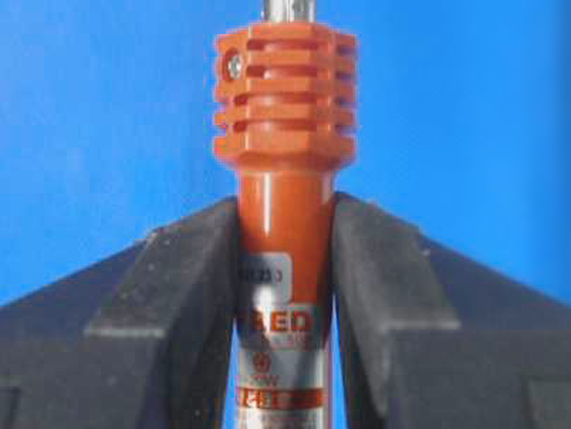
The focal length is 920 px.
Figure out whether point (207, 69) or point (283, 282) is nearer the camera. point (283, 282)
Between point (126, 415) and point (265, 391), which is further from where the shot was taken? point (265, 391)
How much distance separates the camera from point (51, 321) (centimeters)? 9.0 centimetres
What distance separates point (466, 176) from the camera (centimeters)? 22.6 centimetres
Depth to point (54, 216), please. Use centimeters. 24.5 centimetres
